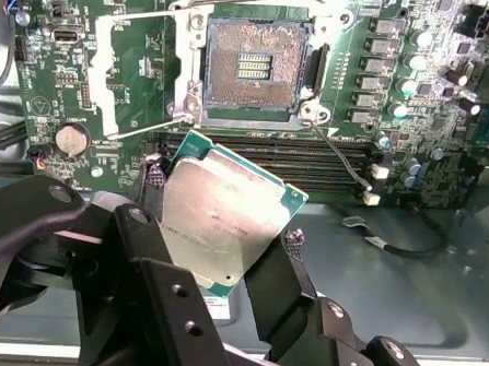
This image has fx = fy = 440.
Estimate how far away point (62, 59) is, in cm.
25.7
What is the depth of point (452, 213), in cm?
30.5
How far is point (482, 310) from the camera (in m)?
0.229
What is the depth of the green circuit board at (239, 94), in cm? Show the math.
Real size ≈ 28.1 cm
Edge pixels: (22, 94), (477, 94)
Size in the image = 477 − 22 = 455 px
Distance from the camera = focal length × real size / size in the image = 440 × 28.1 / 455 = 27.2 cm
